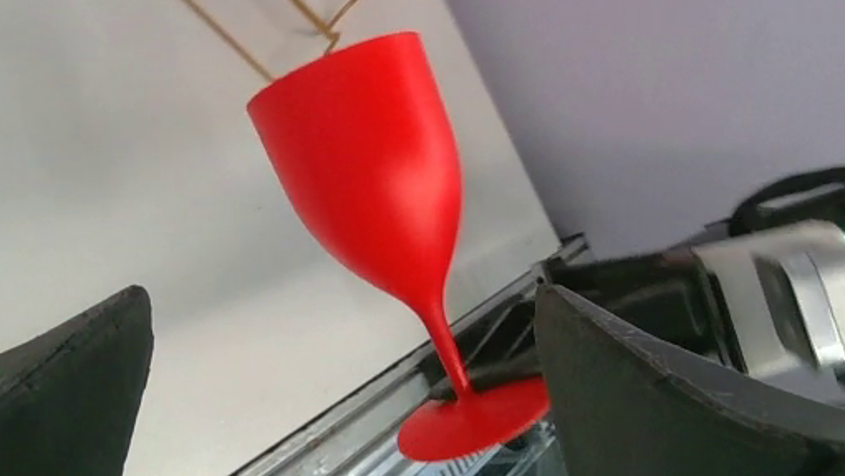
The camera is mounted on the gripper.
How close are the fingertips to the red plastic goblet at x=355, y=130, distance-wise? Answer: 4 inches
